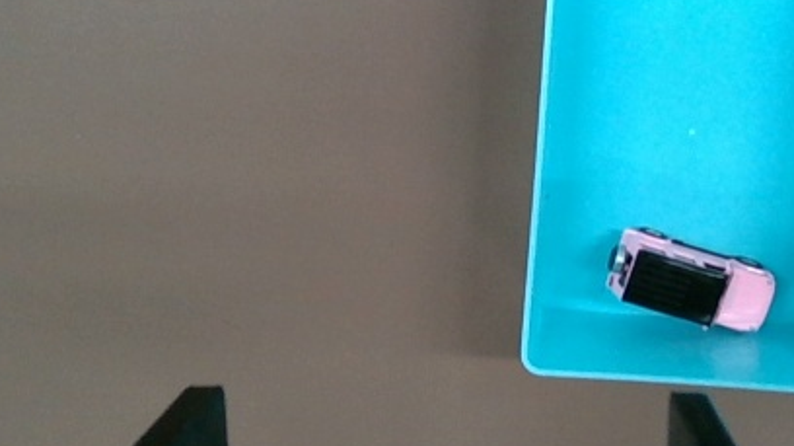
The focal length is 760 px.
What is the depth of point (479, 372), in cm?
60.1
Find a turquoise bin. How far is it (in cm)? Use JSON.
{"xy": [734, 53], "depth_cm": 56.1}
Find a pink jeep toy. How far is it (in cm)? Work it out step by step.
Position in the image: (664, 275)
Opposite edges: (612, 258), (769, 306)
Size in pixels = √((769 − 612)² + (306 − 258)²) = 164 px
Real size ≈ 12.0 cm
Distance from the camera = focal length × real size ÷ size in pixels = 760 × 12.0 ÷ 164 = 55.6 cm
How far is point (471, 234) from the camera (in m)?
0.59
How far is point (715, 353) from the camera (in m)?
0.53
